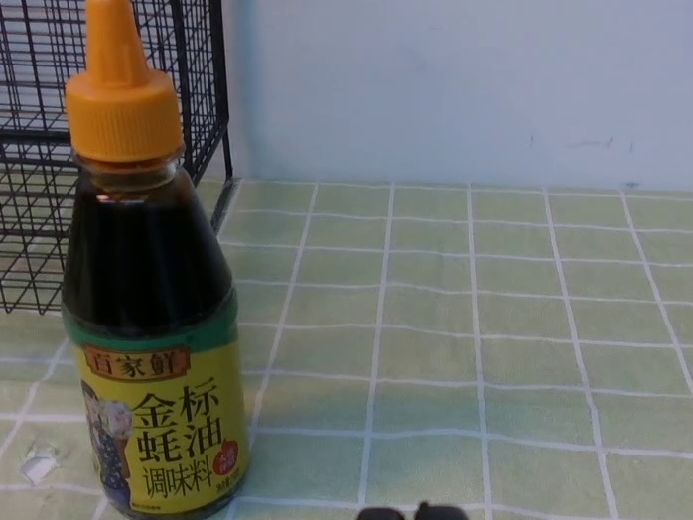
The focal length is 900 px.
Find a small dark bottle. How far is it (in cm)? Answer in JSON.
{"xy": [147, 291], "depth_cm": 26.8}
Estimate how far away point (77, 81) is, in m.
0.25
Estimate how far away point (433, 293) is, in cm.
45.7
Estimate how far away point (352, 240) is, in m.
0.50
